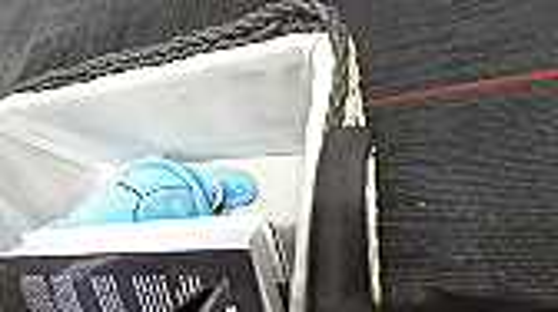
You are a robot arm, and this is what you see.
the surface at [519, 247] observed depth: 0.220m.
the blue plush located at [157, 194] z-depth: 0.269m.
camera depth of the surface at [546, 87]: 0.256m.
estimated depth of the surface at [274, 247]: 0.180m.
